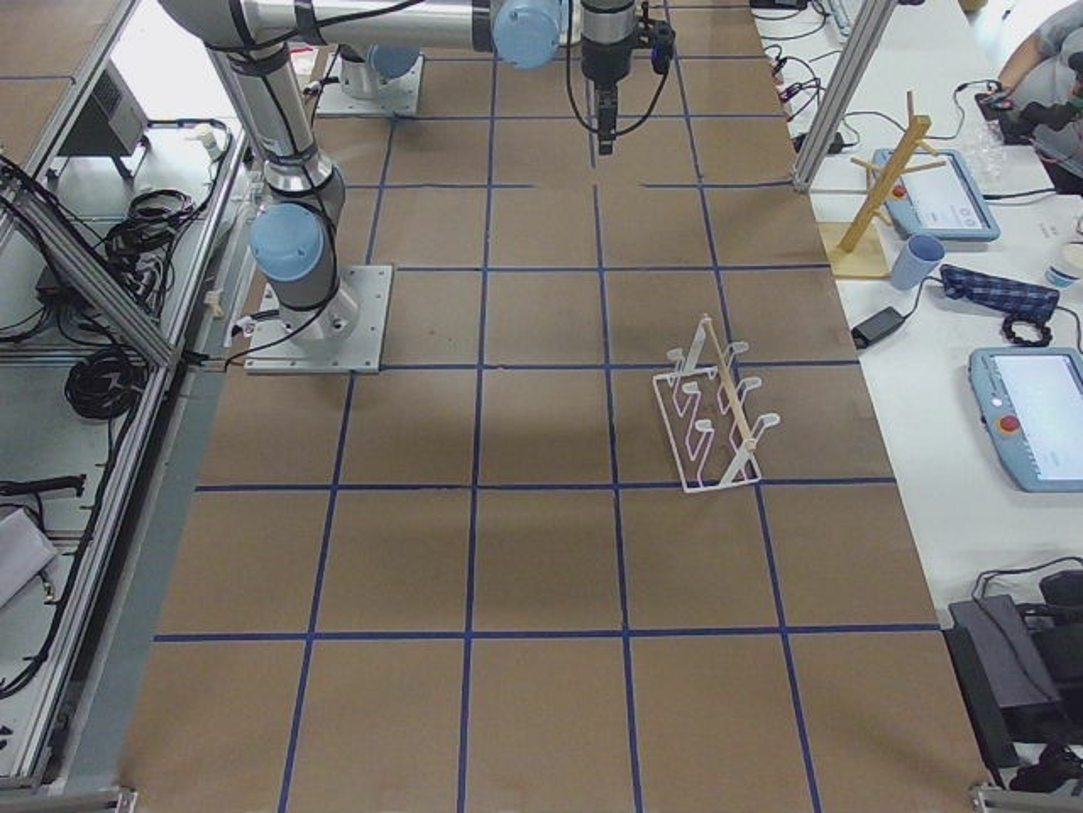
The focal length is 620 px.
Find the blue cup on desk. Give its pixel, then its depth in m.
(921, 253), 1.309 m
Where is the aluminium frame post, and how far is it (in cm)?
(868, 34), 110.2 cm
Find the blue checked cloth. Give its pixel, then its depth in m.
(992, 292), 1.308 m
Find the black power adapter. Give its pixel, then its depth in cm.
(875, 327), 128.7 cm
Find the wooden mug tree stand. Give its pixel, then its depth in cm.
(857, 246), 139.2 cm
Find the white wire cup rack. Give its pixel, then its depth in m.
(703, 395), 1.146 m
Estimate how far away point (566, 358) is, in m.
1.19
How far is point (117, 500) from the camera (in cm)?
175.0
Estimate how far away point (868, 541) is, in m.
1.01
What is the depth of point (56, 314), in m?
2.04
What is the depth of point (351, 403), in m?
1.15
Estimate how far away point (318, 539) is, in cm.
102.0
